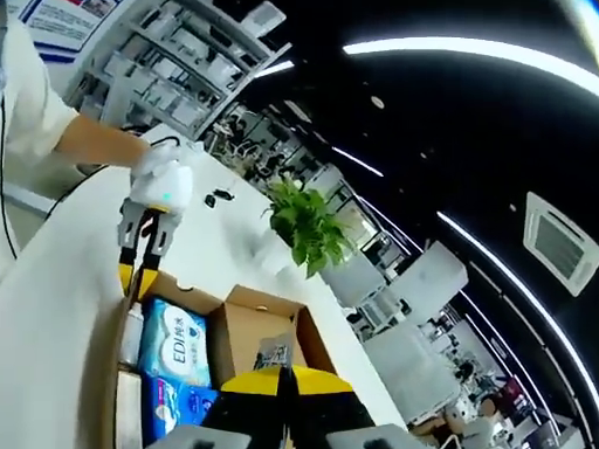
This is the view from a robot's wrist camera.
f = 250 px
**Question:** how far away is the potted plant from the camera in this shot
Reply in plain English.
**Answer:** The potted plant has a depth from the camera of 81.0cm.

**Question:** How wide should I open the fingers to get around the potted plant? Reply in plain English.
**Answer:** The real width of the potted plant is roughly 19.1cm.

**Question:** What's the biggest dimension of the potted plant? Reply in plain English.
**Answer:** Judging from the image, the potted plant is about 35.7cm long.

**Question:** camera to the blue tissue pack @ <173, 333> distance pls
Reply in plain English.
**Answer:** From the look of it, the blue tissue pack @ <173, 333> is 31.3cm from the camera.

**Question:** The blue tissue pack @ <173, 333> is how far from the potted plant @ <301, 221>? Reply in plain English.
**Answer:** The distance from the potted plant @ <301, 221> to the blue tissue pack @ <173, 333> is 59.1cm.

